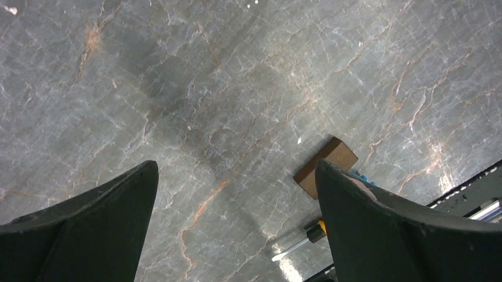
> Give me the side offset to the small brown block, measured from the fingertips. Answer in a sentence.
The side offset from the fingertips to the small brown block works out to 9.6 cm right.
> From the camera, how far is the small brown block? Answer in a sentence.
In camera coordinates, the small brown block has a depth of 26.3 cm.
